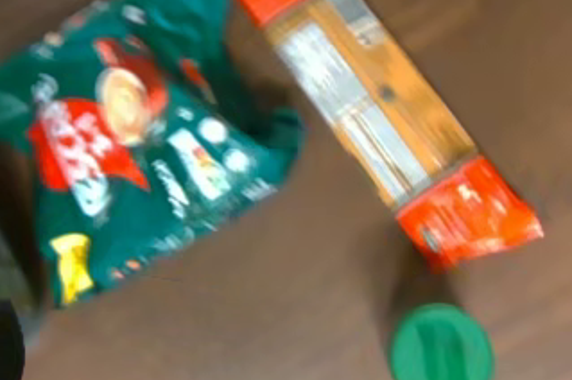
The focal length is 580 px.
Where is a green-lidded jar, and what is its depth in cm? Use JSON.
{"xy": [442, 357], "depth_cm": 36.6}
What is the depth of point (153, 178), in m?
0.40
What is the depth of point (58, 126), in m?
0.44
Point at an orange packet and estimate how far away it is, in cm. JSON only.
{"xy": [382, 103], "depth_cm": 45.6}
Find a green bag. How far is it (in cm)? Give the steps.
Position in the image: (133, 147)
Opposite edges: (77, 15), (193, 240)
Size in the image = √((193 − 77)² + (240 − 15)²) = 253 px
Real size ≈ 17.7 cm
Distance = focal length × real size ÷ size in the image = 580 × 17.7 ÷ 253 = 40.6 cm
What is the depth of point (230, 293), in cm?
45.9
